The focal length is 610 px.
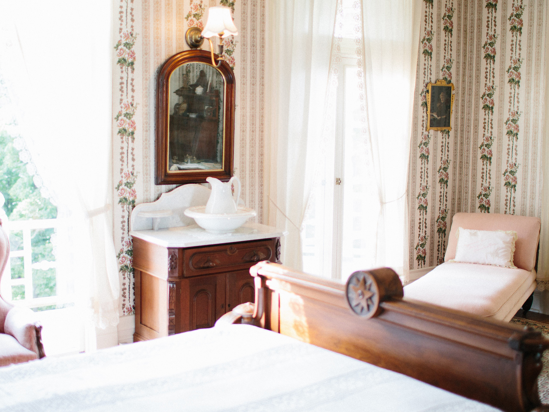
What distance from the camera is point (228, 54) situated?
3.96m

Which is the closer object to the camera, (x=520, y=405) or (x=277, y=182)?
(x=520, y=405)

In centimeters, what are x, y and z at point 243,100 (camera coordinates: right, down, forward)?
(-21, -70, 406)

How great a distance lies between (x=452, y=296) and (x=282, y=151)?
1.44 meters

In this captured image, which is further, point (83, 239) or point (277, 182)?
point (277, 182)

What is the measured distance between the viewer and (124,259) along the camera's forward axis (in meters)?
3.70

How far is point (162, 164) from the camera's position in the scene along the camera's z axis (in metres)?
3.73

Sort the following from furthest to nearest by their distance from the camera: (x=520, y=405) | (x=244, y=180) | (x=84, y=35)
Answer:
1. (x=244, y=180)
2. (x=84, y=35)
3. (x=520, y=405)

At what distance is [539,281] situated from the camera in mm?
4918

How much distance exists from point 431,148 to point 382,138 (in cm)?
71

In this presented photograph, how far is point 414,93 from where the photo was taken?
195 inches

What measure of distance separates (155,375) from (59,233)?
75.6 inches

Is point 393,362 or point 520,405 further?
point 393,362

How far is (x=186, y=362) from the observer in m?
2.06

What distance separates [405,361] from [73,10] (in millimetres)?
2509

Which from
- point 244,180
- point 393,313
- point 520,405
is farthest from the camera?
point 244,180

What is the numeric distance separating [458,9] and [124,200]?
132 inches

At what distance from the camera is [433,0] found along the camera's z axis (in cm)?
506

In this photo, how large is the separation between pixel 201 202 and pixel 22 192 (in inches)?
42.6

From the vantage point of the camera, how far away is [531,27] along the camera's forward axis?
4.99 meters

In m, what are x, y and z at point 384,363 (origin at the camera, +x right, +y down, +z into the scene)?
(0.38, 0.55, 2.13)

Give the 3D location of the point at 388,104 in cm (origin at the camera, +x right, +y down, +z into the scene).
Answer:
(87, -78, 470)

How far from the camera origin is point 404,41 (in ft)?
15.6
